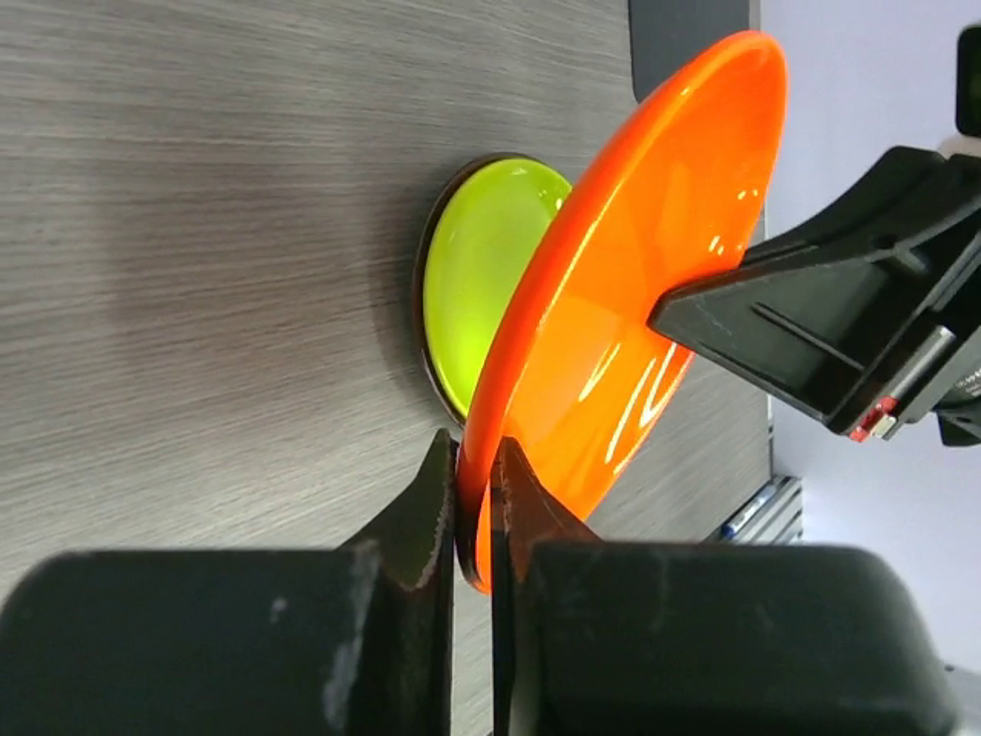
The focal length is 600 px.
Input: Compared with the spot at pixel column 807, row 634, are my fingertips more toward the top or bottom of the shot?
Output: The fingertips are nearer the top of the shot than the spot at pixel column 807, row 634.
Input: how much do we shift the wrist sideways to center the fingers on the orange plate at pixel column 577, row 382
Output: The side offset from the fingertips to the orange plate at pixel column 577, row 382 works out to 3.1 centimetres to the right.
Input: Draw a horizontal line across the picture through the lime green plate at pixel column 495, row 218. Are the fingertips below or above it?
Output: The fingertips appear below the lime green plate at pixel column 495, row 218 in the picture.
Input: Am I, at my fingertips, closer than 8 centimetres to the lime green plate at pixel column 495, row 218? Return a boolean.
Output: False
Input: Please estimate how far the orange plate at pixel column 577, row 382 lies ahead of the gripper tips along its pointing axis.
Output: Projected onto the approach axis, the distance from the fingertips to the orange plate at pixel column 577, row 382 comes to 4.1 centimetres.
